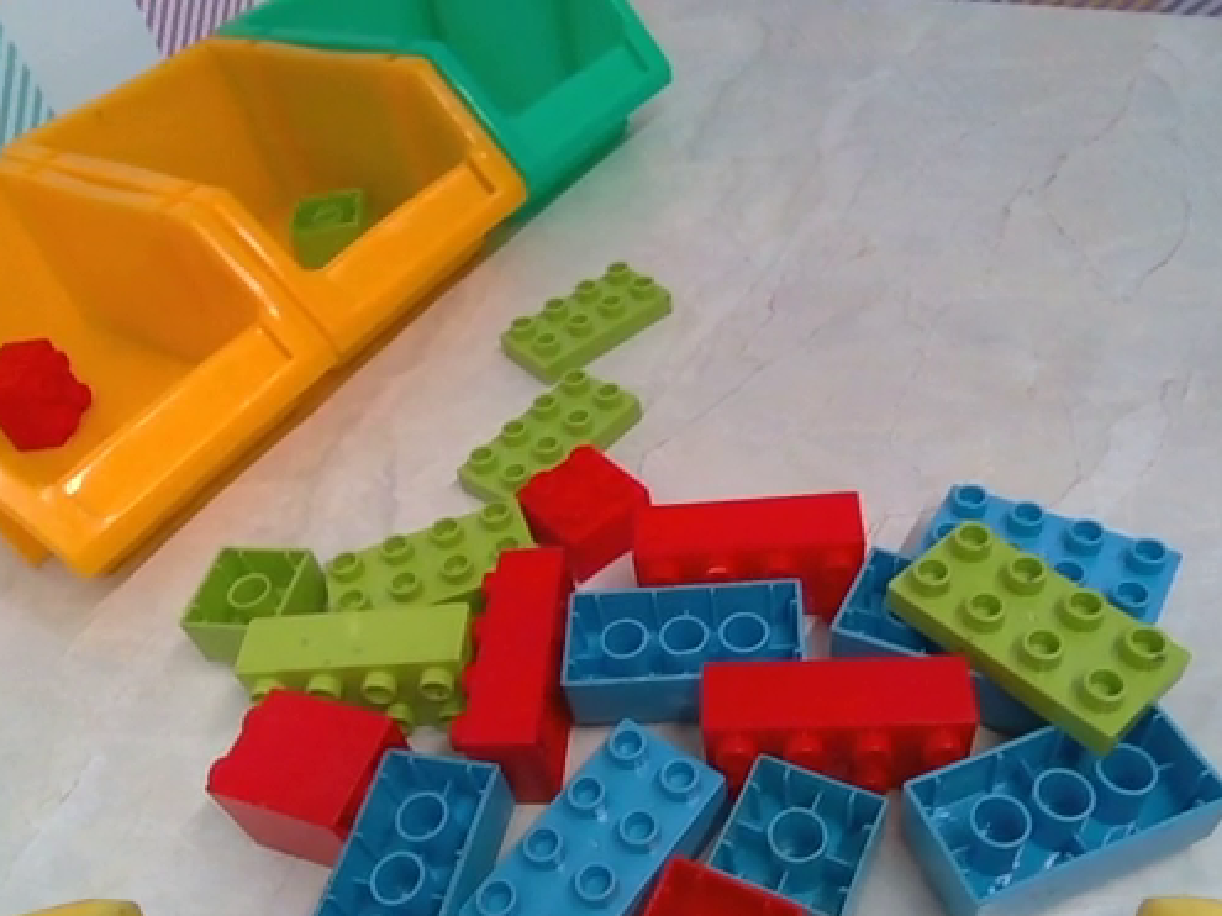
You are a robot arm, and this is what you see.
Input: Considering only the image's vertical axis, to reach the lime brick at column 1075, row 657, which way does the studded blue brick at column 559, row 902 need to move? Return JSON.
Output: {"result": "up"}
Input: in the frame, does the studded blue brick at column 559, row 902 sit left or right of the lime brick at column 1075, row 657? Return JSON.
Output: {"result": "left"}
